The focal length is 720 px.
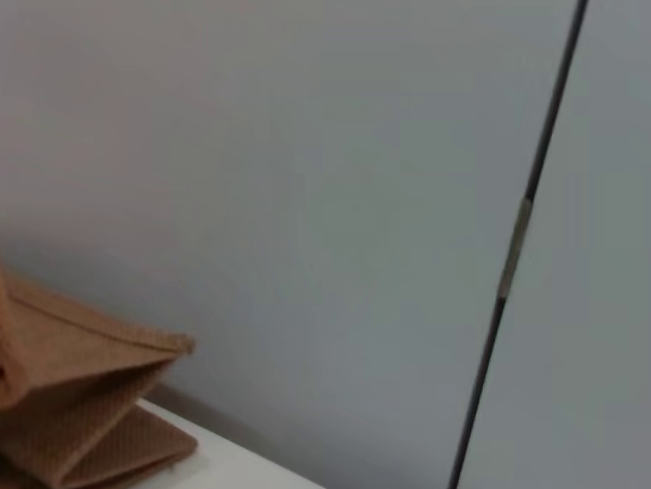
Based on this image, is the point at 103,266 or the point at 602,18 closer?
the point at 602,18

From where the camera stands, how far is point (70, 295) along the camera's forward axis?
1.565 ft

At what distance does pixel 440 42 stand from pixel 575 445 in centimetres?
18.9

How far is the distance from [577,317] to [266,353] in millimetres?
170

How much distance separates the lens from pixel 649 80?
0.279 m

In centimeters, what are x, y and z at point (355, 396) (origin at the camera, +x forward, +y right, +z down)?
(37.8, 1.6, 7.9)

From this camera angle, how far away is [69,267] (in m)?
0.472

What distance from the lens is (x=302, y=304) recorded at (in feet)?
1.258

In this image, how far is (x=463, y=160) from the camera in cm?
31.8

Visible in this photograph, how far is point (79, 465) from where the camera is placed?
12.89 inches

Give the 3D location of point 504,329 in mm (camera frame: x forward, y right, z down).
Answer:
(329, 82, 39)

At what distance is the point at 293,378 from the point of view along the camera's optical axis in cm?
39.6

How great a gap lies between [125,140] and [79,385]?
5.93 inches

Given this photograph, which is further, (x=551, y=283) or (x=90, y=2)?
(x=90, y=2)

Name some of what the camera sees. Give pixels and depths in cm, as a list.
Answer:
- handbag (49,397): 33.6 cm

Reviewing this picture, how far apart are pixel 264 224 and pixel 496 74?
0.480 ft

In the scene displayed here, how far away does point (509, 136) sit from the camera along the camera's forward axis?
30.6cm

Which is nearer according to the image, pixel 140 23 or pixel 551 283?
pixel 551 283
